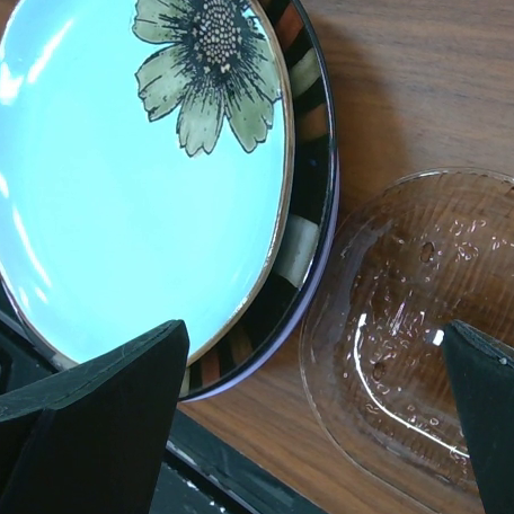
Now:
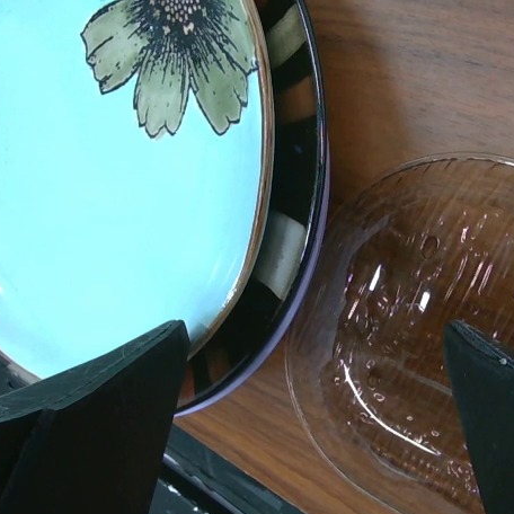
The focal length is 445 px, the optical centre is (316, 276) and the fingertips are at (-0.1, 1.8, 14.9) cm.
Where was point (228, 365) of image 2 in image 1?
[250, 350]
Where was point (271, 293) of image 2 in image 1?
[288, 283]
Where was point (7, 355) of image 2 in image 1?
[53, 346]
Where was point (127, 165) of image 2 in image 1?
[168, 179]
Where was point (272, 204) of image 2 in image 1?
[291, 208]
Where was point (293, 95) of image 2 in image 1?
[310, 118]
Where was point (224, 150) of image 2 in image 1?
[251, 165]
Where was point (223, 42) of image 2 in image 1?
[254, 78]
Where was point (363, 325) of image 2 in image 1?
[368, 323]
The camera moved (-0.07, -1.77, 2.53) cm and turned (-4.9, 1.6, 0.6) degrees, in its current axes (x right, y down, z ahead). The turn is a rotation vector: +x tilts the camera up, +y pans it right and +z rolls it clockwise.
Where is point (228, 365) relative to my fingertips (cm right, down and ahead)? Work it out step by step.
Match in image 1: (250, 350)
Lens distortion: small
Corrected for the turn = (250, 350) rotated by (4.9, -1.6, -0.6) degrees = (239, 312)
Shift in y = 312 − 365 = -53 px
Pixels from centre = 312 − 276 = 36 px
Depth = (focal length × move down − pixels from centre × move ahead) / shift = (445 × (-1.77) − 36 × 2.53) / (-53) = (-787.65 − 91.08) / (-53) = -878.73 / (-53) = 16.6 cm
Right of the camera = (x − centre x) × depth / focal length = (228 − 316) × 16.6 / 445 = -3.3 cm
Down from the camera = (y − centre y) × depth / focal length = (365 − 276) × 16.6 / 445 = 3.3 cm
From the fingertips = (right, down, depth) − fingertips = (-3.3, 3.3, 16.6) − (-0.1, 1.8, 14.9) = (-3.2, 1.5, 1.7) cm
Between the fingers? no
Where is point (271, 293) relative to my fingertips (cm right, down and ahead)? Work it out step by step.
Match in image 1: (288, 283)
Lens distortion: small
Corrected for the turn = (288, 283) rotated by (4.9, -1.6, -0.6) degrees = (275, 245)
Shift in y = 245 − 293 = -48 px
Pixels from centre = 245 − 276 = -31 px
Depth = (focal length × move down − pixels from centre × move ahead) / shift = (445 × (-1.77) − (-31) × 2.53) / (-48) = (-787.65 − (-78.43)) / (-48) = -709.22 / (-48) = 14.8 cm
Right of the camera = (x − centre x) × depth / focal length = (271 − 316) × 14.8 / 445 = -1.5 cm
Down from the camera = (y − centre y) × depth / focal length = (293 − 276) × 14.8 / 445 = 0.6 cm
From the fingertips = (right, down, depth) − fingertips = (-1.5, 0.6, 14.8) − (-0.1, 1.8, 14.9) = (-1.4, -1.2, -0.1) cm
Between the fingers? maybe
